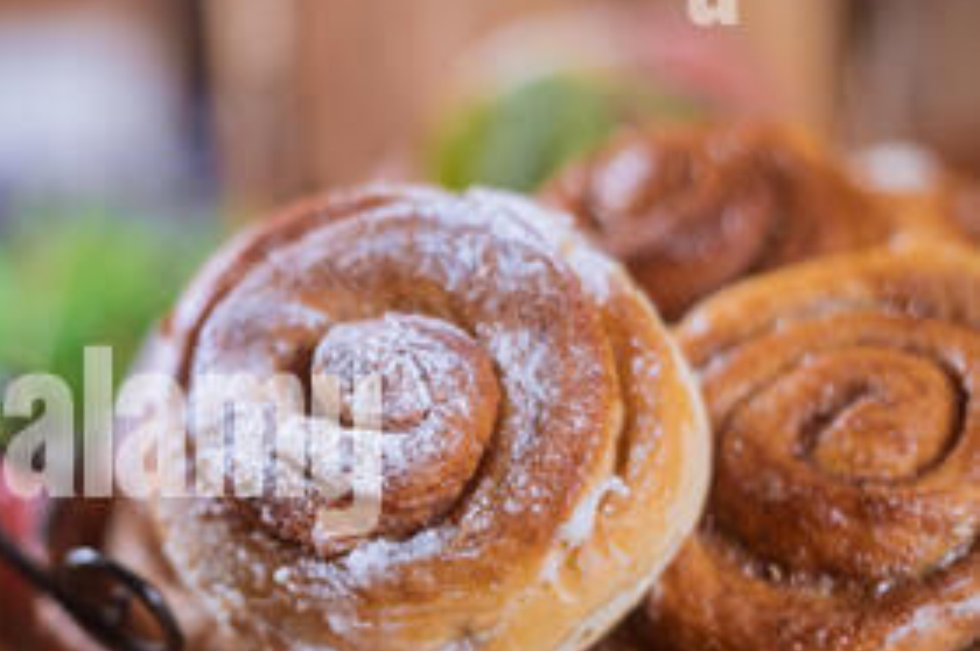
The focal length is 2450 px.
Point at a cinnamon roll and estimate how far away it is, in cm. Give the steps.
Position in the image: (453, 446)
Edges: (145, 502), (705, 425)
Size in pixels = √((705 - 145)² + (502 - 425)²) = 565 px
Physical size ≈ 8.8 cm
Depth = focal length × physical size / size in pixels = 2450 × 8.8 / 565 = 38.2 cm
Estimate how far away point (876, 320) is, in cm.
39.8
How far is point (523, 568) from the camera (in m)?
0.372
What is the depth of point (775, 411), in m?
0.394
